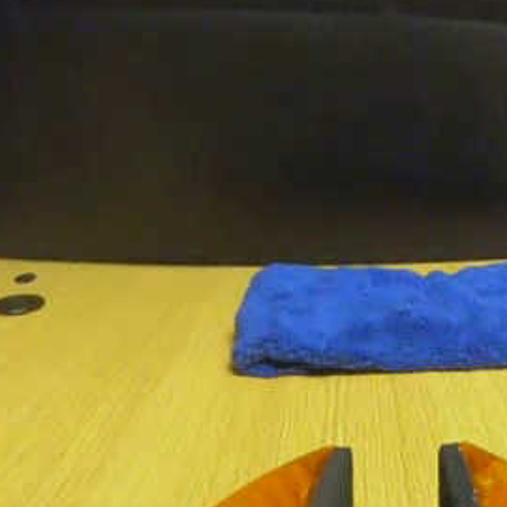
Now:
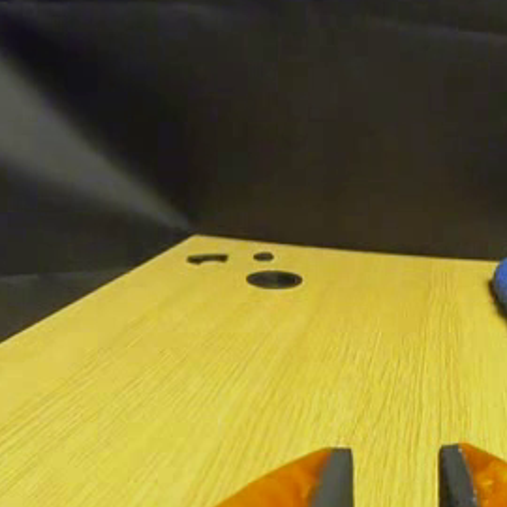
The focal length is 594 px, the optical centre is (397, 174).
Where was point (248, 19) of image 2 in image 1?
out of view
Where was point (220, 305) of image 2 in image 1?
out of view
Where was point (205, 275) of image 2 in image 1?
out of view
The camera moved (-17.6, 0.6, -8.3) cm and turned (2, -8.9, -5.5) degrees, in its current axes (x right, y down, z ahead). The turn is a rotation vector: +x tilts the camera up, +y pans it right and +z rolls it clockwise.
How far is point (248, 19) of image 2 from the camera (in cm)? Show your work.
Same point in image 1: out of view, so can't triangulate
Estimated depth ≈ 59.1 cm
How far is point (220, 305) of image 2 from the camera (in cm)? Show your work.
Same point in image 1: out of view, so can't triangulate
Estimated depth ≈ 48.5 cm
